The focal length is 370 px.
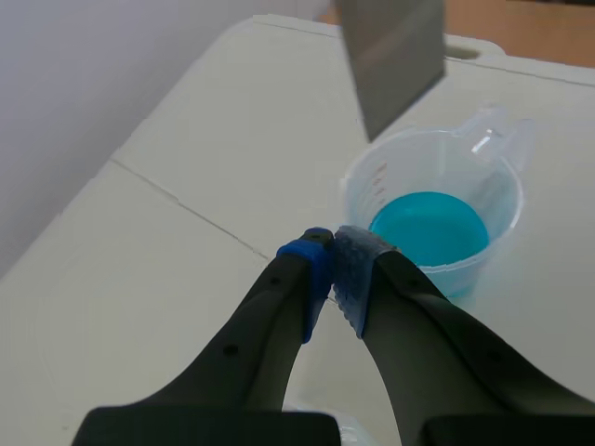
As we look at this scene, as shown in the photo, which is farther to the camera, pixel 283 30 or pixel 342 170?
pixel 283 30

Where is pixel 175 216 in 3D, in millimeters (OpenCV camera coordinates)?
(-127, -15, 372)

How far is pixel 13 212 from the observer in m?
0.52

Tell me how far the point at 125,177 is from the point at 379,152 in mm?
321

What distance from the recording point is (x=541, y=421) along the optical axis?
4.6 cm

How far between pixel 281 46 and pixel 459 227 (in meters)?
0.33

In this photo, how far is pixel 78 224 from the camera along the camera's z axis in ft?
1.36

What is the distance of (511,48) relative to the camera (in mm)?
615

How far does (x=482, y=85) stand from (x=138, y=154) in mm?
376

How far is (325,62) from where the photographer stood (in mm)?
407

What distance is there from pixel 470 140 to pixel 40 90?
539mm

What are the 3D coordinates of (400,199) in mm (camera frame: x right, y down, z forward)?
(72, -23, 265)

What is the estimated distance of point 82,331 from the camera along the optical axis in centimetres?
34.2

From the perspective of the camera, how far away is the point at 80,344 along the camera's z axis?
0.34 meters

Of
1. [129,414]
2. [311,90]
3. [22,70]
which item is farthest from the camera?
[22,70]

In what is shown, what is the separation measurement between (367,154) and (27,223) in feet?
1.79

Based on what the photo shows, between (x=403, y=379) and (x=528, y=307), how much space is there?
188 millimetres

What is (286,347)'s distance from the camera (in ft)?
0.30

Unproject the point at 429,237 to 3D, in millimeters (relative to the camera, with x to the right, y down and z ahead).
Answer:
(90, 5, 254)

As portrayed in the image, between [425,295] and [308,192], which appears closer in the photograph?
[425,295]

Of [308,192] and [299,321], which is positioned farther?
[308,192]

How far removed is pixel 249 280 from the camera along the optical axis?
1.014 feet

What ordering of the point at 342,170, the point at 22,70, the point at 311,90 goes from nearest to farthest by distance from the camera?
the point at 342,170 < the point at 311,90 < the point at 22,70
